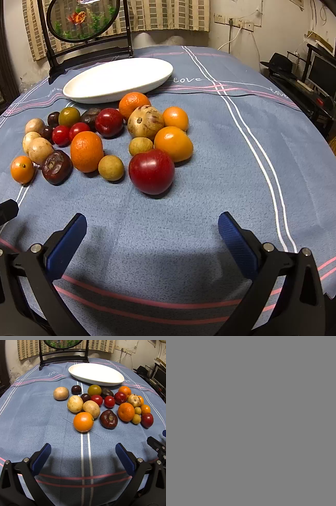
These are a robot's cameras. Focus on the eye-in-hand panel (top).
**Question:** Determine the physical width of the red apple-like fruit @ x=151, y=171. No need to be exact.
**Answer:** 4 cm

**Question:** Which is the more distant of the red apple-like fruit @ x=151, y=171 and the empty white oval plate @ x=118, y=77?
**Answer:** The empty white oval plate

